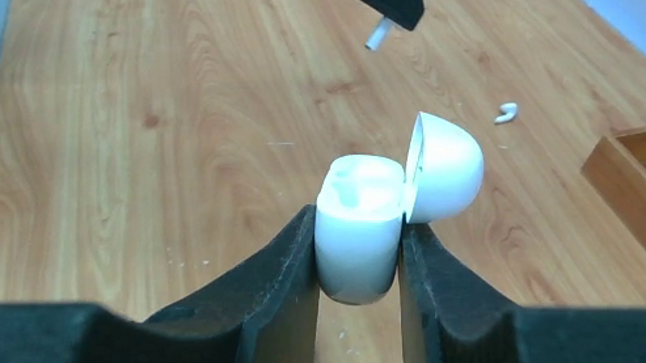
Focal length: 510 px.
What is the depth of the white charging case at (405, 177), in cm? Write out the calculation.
Real size ≈ 4.7 cm
Endpoints: (319, 270), (455, 125)
Apparent size = √((455 − 319)² + (270 − 125)²) = 199 px
Distance = focal length × real size ÷ apparent size = 510 × 4.7 ÷ 199 = 12.0 cm
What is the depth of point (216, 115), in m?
0.428
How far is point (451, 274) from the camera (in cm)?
9.3
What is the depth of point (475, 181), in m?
0.119
